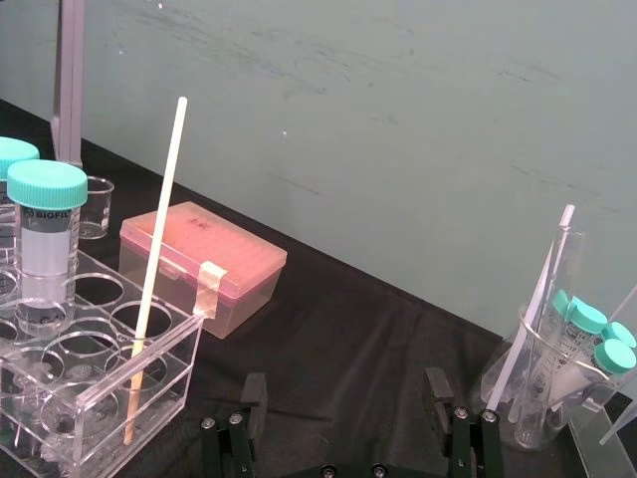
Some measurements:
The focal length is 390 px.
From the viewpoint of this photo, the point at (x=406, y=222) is 29.0 in away.
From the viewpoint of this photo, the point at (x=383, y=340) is 15.1 in away.
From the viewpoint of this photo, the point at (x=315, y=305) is 15.6 in away.
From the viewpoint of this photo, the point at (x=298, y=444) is 10.0 in away.
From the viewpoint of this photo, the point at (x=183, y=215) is 13.9 in away.
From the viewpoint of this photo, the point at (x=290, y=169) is 30.7 in away.
